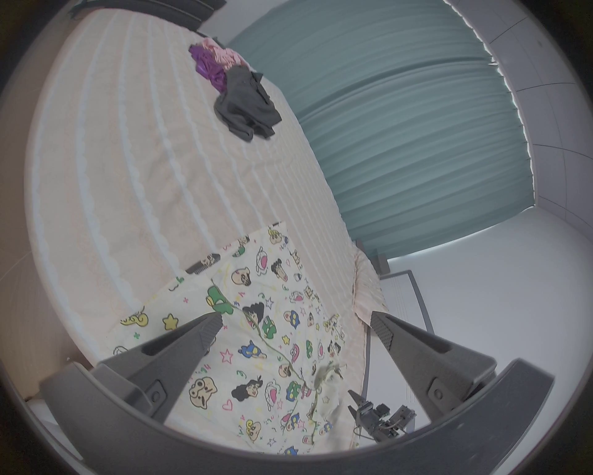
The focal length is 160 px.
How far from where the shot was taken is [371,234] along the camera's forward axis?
166.3 centimetres

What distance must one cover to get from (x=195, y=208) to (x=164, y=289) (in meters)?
0.140

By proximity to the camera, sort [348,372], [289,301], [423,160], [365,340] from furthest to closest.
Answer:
[423,160], [365,340], [348,372], [289,301]

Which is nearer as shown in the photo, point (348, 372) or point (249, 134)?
point (249, 134)

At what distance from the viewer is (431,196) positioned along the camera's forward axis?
123.6 centimetres

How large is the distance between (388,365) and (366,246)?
1275mm

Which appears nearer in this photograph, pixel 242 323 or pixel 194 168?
pixel 242 323

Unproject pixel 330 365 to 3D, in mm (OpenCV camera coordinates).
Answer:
(113, 415, 426)

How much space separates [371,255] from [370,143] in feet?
3.984

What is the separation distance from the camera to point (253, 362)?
233mm

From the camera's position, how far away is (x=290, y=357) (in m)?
0.309

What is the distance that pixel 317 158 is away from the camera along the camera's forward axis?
1.482 metres

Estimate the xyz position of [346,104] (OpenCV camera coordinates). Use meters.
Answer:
(0.470, -1.210, 1.154)

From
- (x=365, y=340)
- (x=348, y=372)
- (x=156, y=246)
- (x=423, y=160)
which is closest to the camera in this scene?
(x=156, y=246)

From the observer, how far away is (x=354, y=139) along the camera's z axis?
1285 millimetres

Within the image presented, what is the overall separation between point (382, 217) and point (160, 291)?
175.5 cm

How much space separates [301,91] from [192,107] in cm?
146.7

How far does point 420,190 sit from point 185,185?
5.777 feet

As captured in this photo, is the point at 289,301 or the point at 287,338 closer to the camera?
the point at 287,338

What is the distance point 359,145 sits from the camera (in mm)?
1295

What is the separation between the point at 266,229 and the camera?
392mm

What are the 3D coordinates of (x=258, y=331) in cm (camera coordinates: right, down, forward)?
(-6.8, 17.1, 26.3)

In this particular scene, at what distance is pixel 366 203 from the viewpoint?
1512mm
